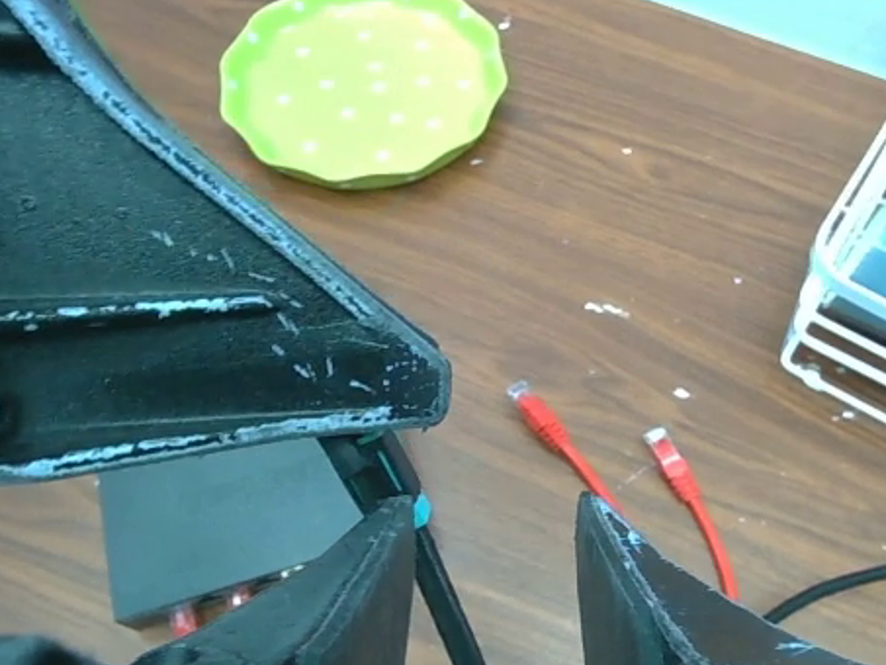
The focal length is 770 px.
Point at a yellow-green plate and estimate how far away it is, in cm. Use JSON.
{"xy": [362, 81], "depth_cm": 53.8}
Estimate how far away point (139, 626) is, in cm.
38.5
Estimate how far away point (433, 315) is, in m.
0.469
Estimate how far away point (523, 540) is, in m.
0.411
